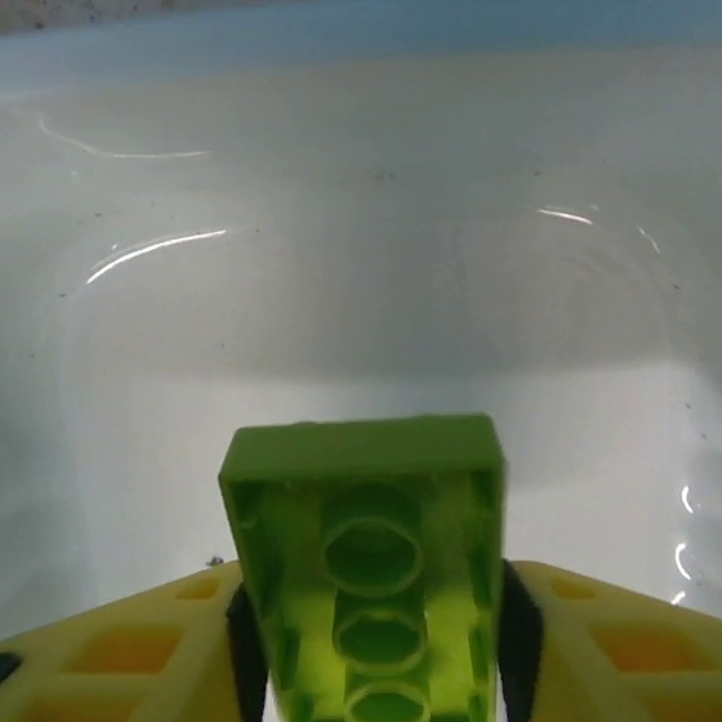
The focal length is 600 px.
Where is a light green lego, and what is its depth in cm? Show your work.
Location: (366, 523)
Edge pixels: (243, 572), (501, 572)
Span in the image = 501 - 243 = 258 px
Actual span ≈ 3.3 cm
Depth = focal length * actual span / span in the image = 600 * 3.3 / 258 = 7.7 cm
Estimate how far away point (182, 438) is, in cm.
13.2
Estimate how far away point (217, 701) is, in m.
0.064
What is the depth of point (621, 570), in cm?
13.3
